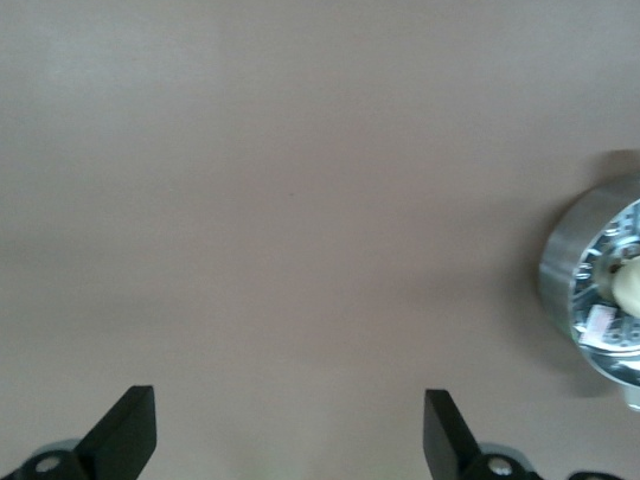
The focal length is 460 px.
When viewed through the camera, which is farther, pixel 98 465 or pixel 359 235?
pixel 359 235

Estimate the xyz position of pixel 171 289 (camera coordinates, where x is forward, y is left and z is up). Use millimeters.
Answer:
(562, 182, -61)

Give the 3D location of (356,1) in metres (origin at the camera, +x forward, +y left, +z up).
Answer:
(0.472, -0.038, 0.249)

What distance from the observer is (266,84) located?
19.52 inches

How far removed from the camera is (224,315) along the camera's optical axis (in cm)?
57.1

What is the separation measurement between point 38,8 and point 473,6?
1.505 feet

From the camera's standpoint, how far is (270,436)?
2.027ft

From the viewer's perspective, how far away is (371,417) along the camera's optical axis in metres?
0.608

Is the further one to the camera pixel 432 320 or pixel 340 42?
pixel 432 320

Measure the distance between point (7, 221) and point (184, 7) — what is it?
325 mm

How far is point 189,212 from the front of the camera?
535mm

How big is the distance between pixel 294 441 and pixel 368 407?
0.112 meters

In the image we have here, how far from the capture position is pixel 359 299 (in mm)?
562

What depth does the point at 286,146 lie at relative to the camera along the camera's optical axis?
51.3 centimetres

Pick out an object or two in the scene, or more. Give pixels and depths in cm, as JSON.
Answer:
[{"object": "bowl", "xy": [574, 257], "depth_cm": 47.8}]

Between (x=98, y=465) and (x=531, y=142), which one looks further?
(x=531, y=142)

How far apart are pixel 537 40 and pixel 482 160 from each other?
13.6 cm

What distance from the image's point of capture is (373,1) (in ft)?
1.549
